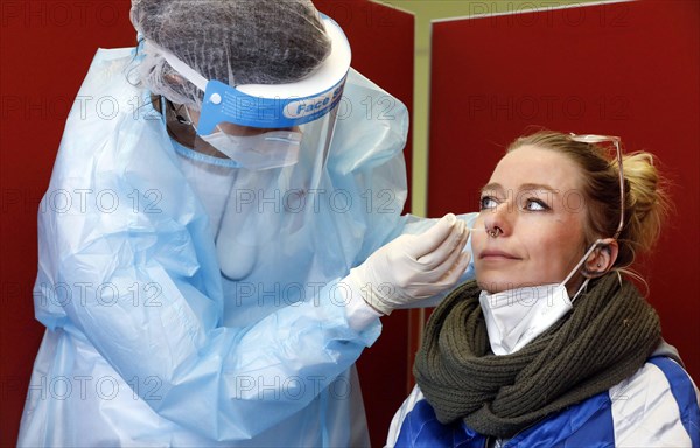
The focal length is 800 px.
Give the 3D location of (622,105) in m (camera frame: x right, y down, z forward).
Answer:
(0.72, -0.31, 2.11)

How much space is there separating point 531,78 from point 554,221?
948 mm

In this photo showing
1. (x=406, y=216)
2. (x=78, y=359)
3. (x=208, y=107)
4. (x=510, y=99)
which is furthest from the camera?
(x=510, y=99)

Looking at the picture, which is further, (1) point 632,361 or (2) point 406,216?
(2) point 406,216

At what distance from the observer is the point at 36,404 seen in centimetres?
167

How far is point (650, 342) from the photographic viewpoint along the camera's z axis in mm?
1322

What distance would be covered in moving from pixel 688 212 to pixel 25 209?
5.25ft

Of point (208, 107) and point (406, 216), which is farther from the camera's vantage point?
point (406, 216)

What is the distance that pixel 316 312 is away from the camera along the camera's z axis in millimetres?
1417

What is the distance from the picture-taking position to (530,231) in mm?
1418

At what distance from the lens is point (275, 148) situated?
1438 millimetres

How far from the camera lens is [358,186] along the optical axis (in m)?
1.76

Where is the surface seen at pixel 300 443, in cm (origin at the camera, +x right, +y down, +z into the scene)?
(-10, 46, 167)

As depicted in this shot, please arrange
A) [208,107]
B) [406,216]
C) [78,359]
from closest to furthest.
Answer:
[208,107]
[78,359]
[406,216]

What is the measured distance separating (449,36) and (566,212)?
44.0 inches

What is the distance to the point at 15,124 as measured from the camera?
1742 mm

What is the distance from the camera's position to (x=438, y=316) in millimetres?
1563

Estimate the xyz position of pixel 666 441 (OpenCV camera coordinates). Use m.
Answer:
(0.48, 0.33, 1.21)

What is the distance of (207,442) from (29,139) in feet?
2.59

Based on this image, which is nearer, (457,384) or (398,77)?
(457,384)

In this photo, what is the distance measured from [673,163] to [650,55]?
0.94 ft

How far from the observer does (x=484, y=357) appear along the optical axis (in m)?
1.37

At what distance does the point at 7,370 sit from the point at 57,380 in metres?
0.29
